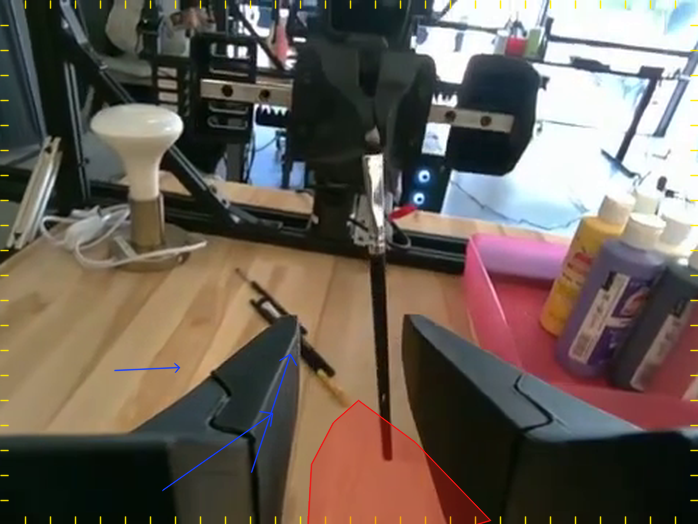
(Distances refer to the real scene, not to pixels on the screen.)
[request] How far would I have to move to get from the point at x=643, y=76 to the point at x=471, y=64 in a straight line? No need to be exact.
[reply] 428 cm
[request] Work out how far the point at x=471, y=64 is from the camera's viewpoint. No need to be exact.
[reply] 26 cm
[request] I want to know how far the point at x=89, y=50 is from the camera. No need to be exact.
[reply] 54 cm
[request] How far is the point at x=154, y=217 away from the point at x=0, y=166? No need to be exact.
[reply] 34 cm
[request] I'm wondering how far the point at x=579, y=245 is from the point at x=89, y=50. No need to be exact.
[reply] 59 cm
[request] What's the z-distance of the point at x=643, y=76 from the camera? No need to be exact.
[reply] 371 cm
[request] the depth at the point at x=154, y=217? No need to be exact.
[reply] 54 cm
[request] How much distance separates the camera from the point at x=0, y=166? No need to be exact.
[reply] 68 cm
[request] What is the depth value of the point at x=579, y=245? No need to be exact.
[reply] 49 cm
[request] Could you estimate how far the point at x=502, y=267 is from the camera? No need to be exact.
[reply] 61 cm
